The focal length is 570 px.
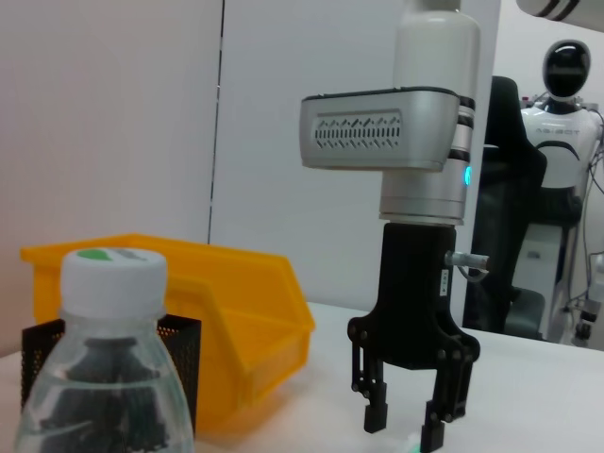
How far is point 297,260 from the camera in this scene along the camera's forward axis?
867mm

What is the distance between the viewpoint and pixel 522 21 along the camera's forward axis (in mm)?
2400

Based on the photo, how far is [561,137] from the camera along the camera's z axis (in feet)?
6.82

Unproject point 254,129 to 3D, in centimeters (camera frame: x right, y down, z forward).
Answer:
(-6.2, -14.9, 86.6)

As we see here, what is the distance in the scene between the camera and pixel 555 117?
82.28 inches

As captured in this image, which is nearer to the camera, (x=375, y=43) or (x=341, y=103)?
(x=341, y=103)

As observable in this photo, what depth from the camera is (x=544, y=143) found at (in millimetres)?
2092

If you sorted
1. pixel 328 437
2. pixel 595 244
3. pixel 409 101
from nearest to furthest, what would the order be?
pixel 409 101 → pixel 328 437 → pixel 595 244

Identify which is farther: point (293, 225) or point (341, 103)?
point (293, 225)

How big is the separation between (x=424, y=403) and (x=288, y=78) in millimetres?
512

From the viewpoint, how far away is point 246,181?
0.88 m

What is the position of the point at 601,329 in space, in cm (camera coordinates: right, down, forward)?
(124.7, 41.2, 236.6)

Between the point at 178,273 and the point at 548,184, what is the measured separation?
192.2 cm

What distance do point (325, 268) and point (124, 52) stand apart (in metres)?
0.40

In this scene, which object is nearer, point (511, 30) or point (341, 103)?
point (341, 103)

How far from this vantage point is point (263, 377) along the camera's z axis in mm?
437

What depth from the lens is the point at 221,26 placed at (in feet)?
2.83

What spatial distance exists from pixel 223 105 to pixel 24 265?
407 millimetres

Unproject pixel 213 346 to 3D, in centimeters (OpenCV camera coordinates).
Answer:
(-5.8, 8.4, 41.0)

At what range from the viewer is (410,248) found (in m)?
0.36

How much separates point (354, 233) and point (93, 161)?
374 mm

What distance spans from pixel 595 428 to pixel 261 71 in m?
0.62

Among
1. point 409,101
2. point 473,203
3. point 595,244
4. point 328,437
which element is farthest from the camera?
point 595,244
